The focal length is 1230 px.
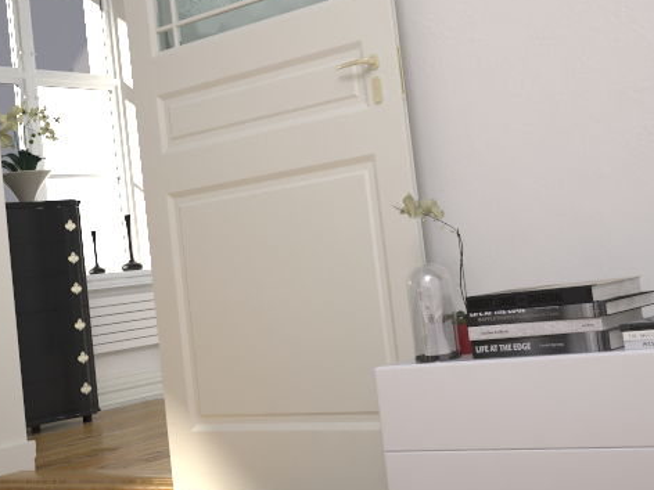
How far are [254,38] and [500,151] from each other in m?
0.85

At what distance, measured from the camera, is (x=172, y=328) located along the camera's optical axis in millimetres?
3955

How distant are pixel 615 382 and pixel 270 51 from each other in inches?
60.2

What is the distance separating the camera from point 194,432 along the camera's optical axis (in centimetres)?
391

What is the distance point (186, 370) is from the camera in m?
3.93

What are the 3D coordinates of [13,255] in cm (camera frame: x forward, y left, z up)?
(645, 162, -5)

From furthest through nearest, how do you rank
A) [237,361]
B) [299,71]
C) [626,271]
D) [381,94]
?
[237,361]
[299,71]
[381,94]
[626,271]

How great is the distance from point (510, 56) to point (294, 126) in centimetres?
67

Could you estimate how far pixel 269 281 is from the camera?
3661 millimetres

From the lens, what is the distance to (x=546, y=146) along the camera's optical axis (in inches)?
127

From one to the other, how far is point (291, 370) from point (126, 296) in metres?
4.34

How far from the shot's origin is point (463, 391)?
2813 millimetres

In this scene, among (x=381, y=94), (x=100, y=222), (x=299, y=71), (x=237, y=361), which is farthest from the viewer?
(x=100, y=222)

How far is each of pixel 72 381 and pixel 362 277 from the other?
3.58 metres

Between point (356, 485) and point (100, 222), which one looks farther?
point (100, 222)

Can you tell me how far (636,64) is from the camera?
3063 millimetres

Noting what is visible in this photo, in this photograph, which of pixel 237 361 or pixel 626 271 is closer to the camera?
pixel 626 271

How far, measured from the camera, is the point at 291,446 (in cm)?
363

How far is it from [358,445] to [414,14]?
122 cm

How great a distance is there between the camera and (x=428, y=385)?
2.87 metres

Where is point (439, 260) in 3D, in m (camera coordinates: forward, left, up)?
(3.44, -0.32, -0.04)

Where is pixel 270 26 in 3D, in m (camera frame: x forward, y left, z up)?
(3.59, 0.17, 0.64)
